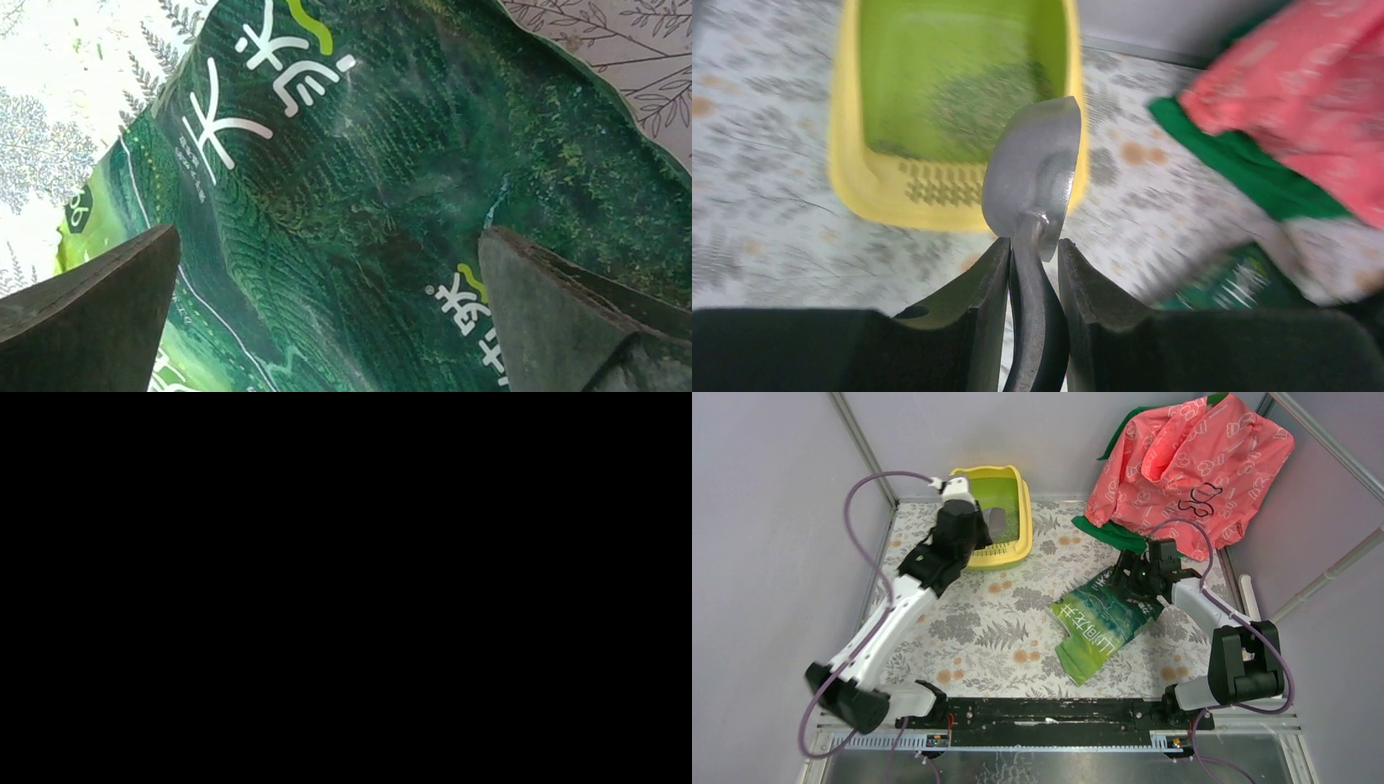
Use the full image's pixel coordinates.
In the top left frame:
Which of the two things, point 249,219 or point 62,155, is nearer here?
point 249,219

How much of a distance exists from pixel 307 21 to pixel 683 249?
0.125 metres

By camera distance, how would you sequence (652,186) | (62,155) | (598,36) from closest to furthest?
(652,186), (598,36), (62,155)

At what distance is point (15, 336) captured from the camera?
7.4 centimetres

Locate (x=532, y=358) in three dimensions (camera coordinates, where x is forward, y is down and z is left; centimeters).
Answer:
(11.4, 3.4, -3.9)

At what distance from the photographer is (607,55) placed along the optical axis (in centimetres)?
17.7

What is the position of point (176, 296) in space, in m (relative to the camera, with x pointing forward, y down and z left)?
(0.205, 0.038, 0.065)

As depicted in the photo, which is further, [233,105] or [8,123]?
[8,123]

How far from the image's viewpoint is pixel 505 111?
15.7cm

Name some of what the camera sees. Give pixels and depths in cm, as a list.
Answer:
- glossy green bag (371, 115): 16.4 cm

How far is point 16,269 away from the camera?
36.3cm

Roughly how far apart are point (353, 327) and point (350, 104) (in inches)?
2.70

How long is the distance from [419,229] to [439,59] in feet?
0.176

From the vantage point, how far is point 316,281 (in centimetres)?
16.8

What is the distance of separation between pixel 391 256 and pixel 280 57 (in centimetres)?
7.2

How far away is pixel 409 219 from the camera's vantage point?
17.2 centimetres

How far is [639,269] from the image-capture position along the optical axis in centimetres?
15.5

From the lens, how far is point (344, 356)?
0.168 metres
